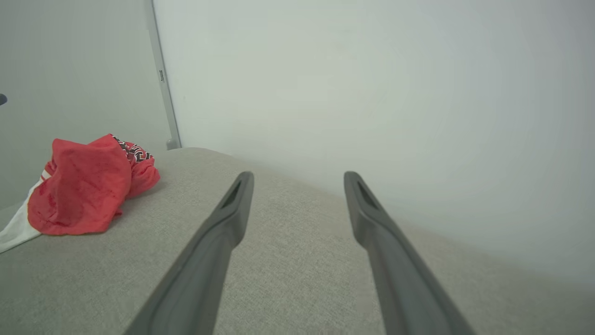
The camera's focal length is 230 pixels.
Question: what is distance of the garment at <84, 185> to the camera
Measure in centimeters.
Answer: 31.2

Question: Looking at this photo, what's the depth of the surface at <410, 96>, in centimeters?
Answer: 42.5

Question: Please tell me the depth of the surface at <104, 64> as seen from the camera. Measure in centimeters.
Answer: 70.5

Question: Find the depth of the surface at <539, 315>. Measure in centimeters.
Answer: 21.8

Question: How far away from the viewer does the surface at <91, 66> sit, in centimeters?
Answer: 67.9

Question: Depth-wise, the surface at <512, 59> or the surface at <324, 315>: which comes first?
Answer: surface at <324, 315>

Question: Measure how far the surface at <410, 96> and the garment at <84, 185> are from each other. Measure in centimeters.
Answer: 55.4

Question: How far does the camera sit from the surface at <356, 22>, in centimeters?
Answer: 43.4

